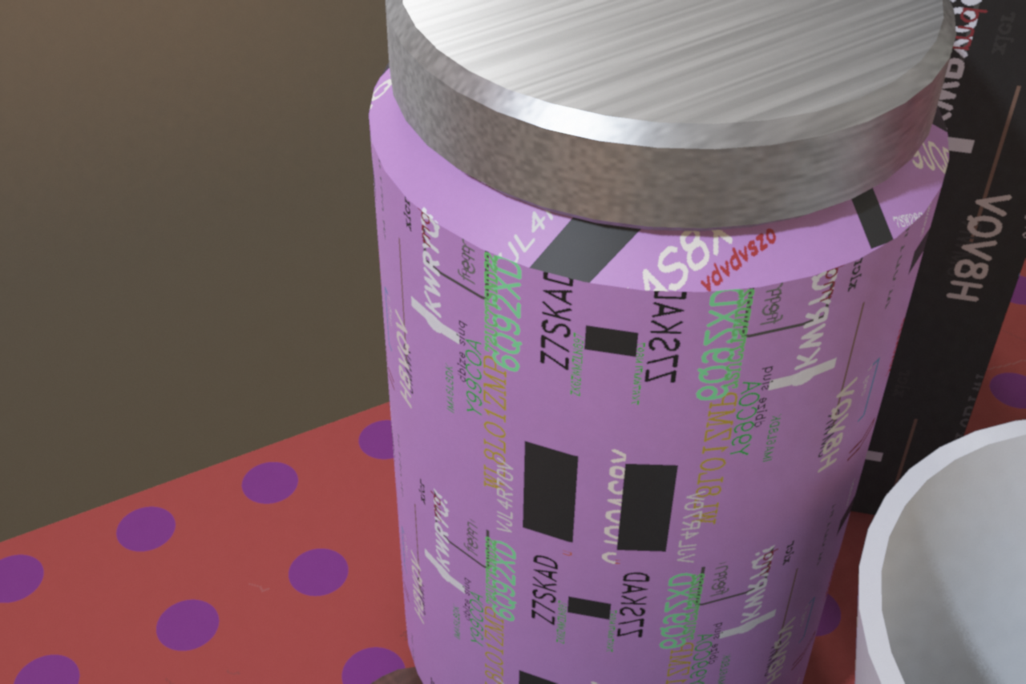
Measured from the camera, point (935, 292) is 24.7cm away.
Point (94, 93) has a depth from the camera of 57.0cm.
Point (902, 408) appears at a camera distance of 26.8cm.
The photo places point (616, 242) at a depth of 15.6cm.
